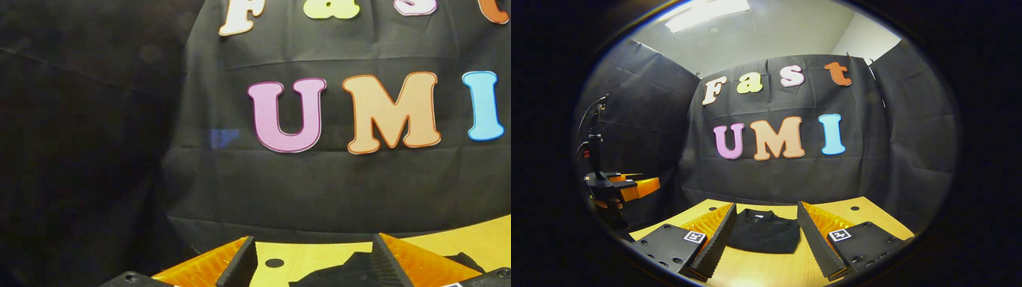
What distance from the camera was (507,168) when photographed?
50.7 cm

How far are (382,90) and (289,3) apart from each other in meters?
0.582

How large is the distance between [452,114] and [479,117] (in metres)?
0.113

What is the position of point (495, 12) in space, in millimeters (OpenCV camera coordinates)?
(912, -587, 439)

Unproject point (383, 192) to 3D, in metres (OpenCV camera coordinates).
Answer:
(0.414, 0.196, 0.702)

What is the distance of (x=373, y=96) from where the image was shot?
0.707 m

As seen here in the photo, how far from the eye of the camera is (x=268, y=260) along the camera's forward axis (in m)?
0.595

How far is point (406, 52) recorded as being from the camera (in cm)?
65.2

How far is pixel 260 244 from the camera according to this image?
2.305 feet

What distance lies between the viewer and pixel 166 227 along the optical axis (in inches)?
36.74

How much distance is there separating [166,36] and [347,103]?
0.757 m

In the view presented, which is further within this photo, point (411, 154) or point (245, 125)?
point (245, 125)

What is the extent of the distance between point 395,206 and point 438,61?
60.6 centimetres

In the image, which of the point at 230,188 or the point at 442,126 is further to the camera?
the point at 230,188

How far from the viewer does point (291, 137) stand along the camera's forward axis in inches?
32.90

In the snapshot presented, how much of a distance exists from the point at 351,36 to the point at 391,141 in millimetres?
465

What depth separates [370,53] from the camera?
716mm

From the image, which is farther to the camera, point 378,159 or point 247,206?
point 247,206

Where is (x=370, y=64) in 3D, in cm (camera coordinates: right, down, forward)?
(38.7, -30.8, 71.4)

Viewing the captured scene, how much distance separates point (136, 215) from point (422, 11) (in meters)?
1.358

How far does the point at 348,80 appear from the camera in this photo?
0.743 meters
